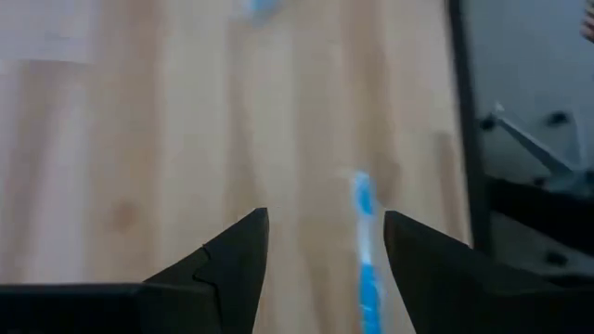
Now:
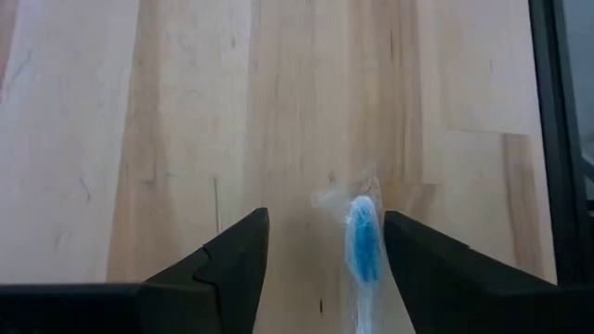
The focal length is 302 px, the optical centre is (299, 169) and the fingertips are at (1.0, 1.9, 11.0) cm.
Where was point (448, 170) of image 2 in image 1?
[408, 156]
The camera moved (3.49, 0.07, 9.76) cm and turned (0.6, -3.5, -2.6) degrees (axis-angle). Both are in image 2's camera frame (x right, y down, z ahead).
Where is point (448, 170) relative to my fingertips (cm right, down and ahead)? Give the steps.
Same point in image 1: (408, 156)
Lens distortion: small
Corrected for the turn = (408, 156) rotated by (-0.6, 3.5, 2.6) degrees = (430, 164)
Parallax in x = 430 - 448 = -18 px
Pixels from centre = 430 - 299 = 131 px
Depth = (focal length * move right - pixels from centre * move ahead) / parallax = (302 * 3.49 - 131 * 9.76) / (-18) = (1053.98 - 1278.56) / (-18) = -224.58 / (-18) = 12.5 cm
Right of the camera = (x - centre x) * depth / focal length = (448 - 299) * 12.5 / 302 = 6.2 cm
Down from the camera = (y - centre y) * depth / focal length = (170 - 169) * 12.5 / 302 = 0.0 cm
From the fingertips = (right, down, depth) - fingertips = (6.2, 0.0, 12.5) - (1.0, 1.9, 11.0) = (5.2, -1.9, 1.5) cm
Between the fingers? no
